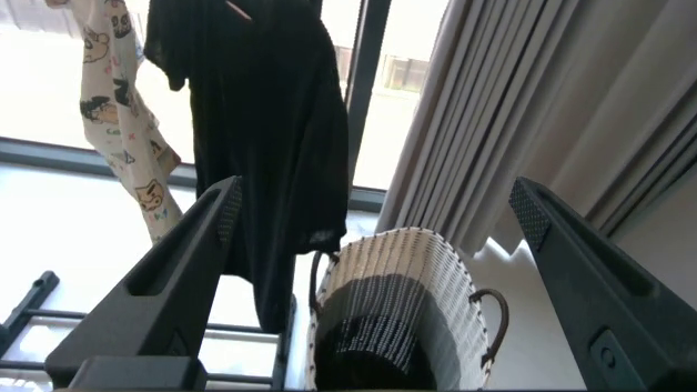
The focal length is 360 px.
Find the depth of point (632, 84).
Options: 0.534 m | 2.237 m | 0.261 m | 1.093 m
1.093 m
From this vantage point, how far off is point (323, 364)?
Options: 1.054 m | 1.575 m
1.054 m
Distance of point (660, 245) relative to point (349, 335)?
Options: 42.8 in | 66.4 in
42.8 in
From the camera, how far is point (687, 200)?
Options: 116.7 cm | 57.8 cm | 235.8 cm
116.7 cm
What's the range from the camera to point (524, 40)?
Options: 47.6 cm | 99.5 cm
99.5 cm
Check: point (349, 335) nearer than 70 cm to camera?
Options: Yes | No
No
